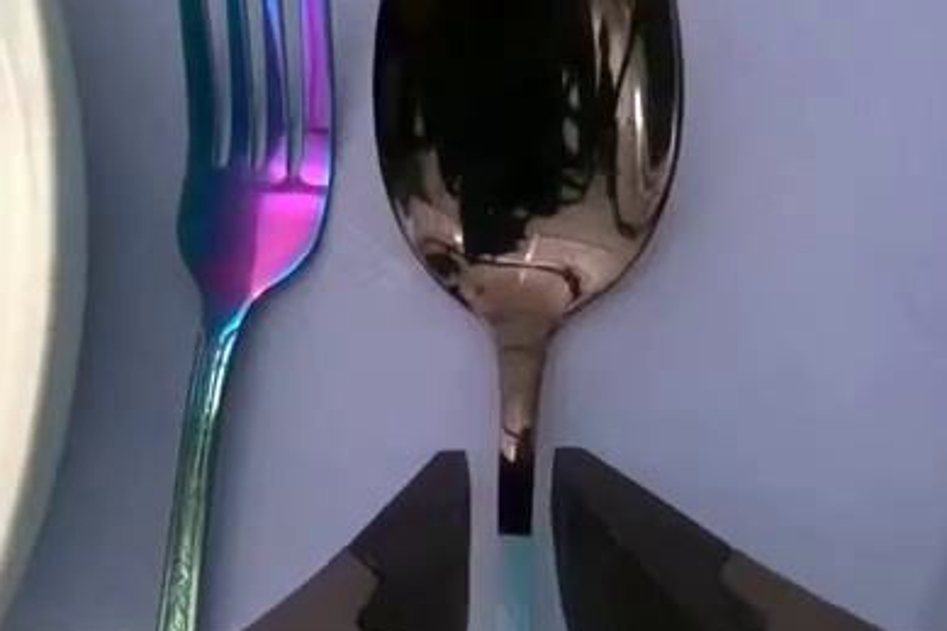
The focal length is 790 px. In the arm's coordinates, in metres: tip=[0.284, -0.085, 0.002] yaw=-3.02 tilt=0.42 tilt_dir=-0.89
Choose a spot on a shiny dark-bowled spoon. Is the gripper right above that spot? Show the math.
Shiny dark-bowled spoon: pixel (524, 110)
Spot straight below the gripper: (508, 475)
Error right in the image ≈ 0.004 m
Error up in the image ≈ 0.049 m
Image right, in the arm's axes = (cos(yaw), sin(yaw)) = (cos(-3.02), sin(-3.02)) = (-0.993, -0.121)
Image up, in the arm's axes = (-sin(yaw), cos(yaw)) = (0.121, -0.993)
Move = error right × image right + error up × image up = 0.004 × (-0.993, -0.121) + 0.049 × (0.121, -0.993) = (0.002, -0.049) m
Goal = tip + move = (0.284, -0.085) + (0.002, -0.049) = (0.286, -0.134) m
Distance to move = √(0.002² + (-0.049)²) = 0.049 m
Lined up (within 0.02 m)? 0.049 ≥ 0.02, so no
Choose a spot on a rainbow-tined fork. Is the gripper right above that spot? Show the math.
Rainbow-tined fork: pixel (247, 193)
Spot straight below the gripper: (508, 475)
Error right in the image ≈ -0.040 m
Error up in the image ≈ 0.041 m
Image right, in the arm's axes = (cos(yaw), sin(yaw)) = (cos(-3.02), sin(-3.02)) = (-0.993, -0.121)
Image up, in the arm's axes = (-sin(yaw), cos(yaw)) = (0.121, -0.993)
Move = error right × image right + error up × image up = -0.040 × (-0.993, -0.121) + 0.041 × (0.121, -0.993) = (0.045, -0.036) m
Goal = tip + move = (0.284, -0.085) + (0.045, -0.036) = (0.329, -0.121) m
Distance to move = √(0.045² + (-0.036)²) = 0.058 m
Lined up (within 0.02 m)? 0.058 ≥ 0.02, so no
